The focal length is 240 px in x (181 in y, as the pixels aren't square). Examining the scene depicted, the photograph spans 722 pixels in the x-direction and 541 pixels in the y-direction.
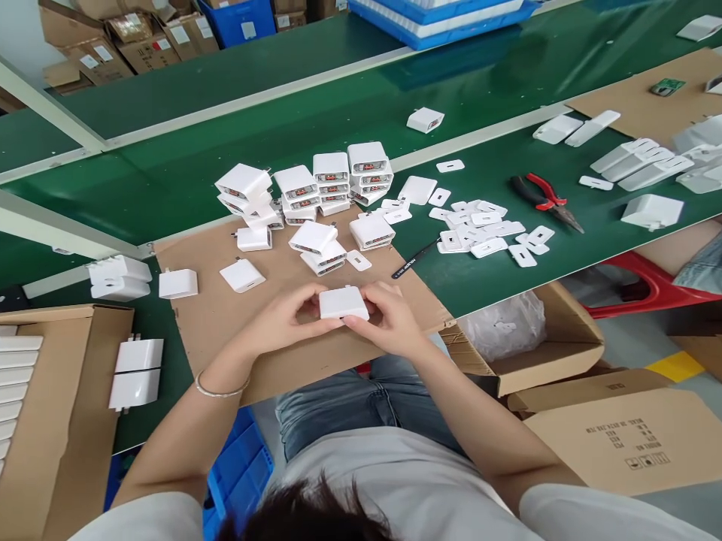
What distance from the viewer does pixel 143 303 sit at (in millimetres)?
341

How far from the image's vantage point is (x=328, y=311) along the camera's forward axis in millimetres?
255

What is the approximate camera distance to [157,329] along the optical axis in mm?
322

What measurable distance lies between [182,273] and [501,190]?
584 millimetres

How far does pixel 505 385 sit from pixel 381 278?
64.7cm

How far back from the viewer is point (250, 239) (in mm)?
365

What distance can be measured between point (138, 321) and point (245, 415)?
0.87m

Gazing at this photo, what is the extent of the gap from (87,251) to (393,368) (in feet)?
1.94

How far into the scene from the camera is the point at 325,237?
316 mm

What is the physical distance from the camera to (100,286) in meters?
0.29

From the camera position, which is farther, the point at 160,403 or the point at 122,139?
the point at 122,139

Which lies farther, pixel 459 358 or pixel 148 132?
pixel 459 358

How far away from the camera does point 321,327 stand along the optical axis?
9.58 inches

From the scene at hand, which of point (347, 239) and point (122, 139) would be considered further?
point (122, 139)

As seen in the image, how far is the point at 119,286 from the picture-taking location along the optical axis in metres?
0.30

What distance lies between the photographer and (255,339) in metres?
0.25

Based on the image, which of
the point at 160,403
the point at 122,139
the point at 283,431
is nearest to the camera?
the point at 160,403

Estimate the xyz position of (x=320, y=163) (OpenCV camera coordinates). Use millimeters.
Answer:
(-59, -202, 333)

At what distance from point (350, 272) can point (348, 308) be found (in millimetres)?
132

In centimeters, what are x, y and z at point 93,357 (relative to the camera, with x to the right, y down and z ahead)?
(-34.2, 14.9, 24.5)

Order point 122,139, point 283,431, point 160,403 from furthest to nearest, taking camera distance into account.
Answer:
point 122,139, point 283,431, point 160,403

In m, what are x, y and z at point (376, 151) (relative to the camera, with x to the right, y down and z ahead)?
(0.020, -0.229, 0.352)

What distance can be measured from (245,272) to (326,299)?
16.2 centimetres
